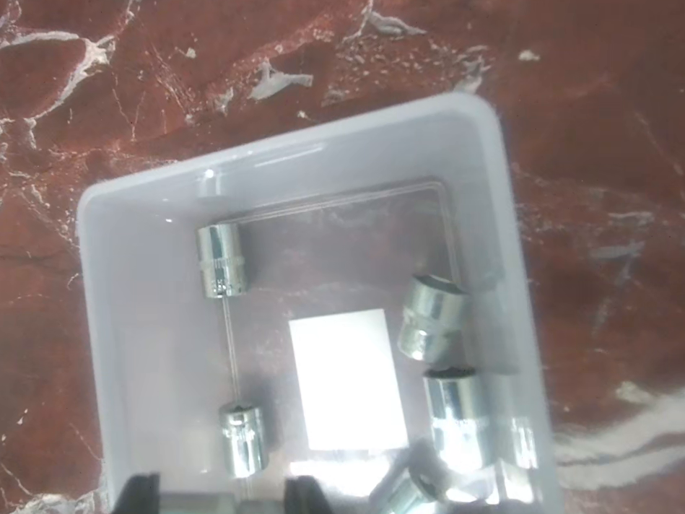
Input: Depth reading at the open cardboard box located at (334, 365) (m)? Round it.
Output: This photo doesn't show any open cardboard box.
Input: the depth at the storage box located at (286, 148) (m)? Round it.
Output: 0.12m.
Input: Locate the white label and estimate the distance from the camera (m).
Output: (347, 381), 0.19m
